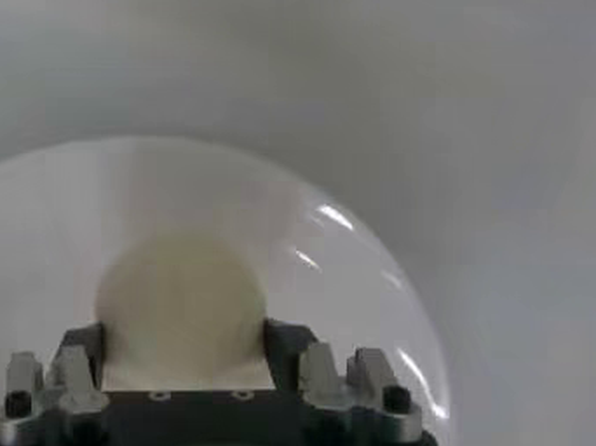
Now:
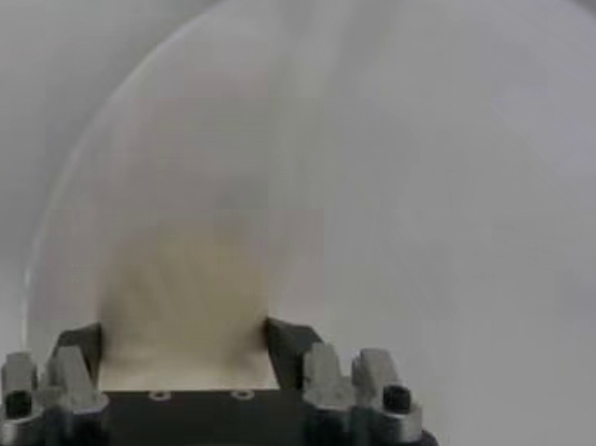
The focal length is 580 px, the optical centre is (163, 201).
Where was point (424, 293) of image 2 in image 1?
out of view
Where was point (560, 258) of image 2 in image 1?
hidden
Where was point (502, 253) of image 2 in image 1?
hidden
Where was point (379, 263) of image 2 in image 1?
hidden
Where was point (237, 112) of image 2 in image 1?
out of view
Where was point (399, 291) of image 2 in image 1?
out of view
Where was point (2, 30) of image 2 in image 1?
out of view
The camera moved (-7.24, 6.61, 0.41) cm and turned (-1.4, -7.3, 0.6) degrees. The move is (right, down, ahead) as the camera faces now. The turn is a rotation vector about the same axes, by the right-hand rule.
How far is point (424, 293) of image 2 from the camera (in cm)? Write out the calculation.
Same point in image 1: out of view, so can't triangulate
Estimated depth ≈ 26.3 cm
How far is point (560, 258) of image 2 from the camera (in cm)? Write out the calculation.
Same point in image 1: hidden, so can't triangulate
Estimated depth ≈ 26.3 cm
